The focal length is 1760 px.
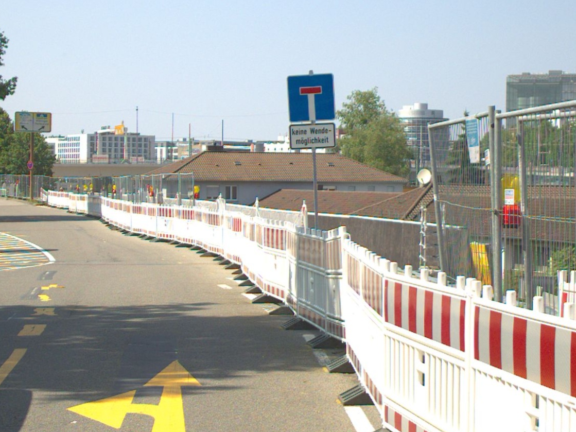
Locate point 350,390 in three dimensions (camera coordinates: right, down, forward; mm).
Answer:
(481, 1341, 13639)

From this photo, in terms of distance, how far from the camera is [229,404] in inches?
509

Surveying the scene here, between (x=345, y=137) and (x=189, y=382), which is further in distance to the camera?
(x=345, y=137)

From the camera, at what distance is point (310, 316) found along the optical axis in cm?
1921

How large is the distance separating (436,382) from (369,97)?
1300 centimetres

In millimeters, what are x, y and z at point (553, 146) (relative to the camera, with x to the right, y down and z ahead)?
(1498, -391, 10020)

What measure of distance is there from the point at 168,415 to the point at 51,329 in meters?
7.13

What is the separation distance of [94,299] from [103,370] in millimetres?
9460

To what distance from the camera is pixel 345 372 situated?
48.2ft

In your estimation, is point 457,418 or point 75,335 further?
point 75,335

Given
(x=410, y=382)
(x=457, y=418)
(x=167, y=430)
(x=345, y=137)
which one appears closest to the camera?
(x=457, y=418)

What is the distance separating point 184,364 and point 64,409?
9.69 ft

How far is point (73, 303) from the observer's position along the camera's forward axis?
77.6ft

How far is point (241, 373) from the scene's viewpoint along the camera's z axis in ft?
48.8

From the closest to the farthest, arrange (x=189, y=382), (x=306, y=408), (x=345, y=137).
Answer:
(x=306, y=408)
(x=189, y=382)
(x=345, y=137)

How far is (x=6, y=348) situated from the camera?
682 inches

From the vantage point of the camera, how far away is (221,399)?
43.0 ft

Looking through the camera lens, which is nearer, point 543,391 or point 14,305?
point 543,391

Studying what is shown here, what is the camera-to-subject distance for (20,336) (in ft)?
60.1

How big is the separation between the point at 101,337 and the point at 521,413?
36.2ft

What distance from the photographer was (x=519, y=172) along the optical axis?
10570mm

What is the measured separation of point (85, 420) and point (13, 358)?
432 centimetres

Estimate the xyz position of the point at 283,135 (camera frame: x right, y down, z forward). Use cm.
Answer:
(-5, -101, 2248)
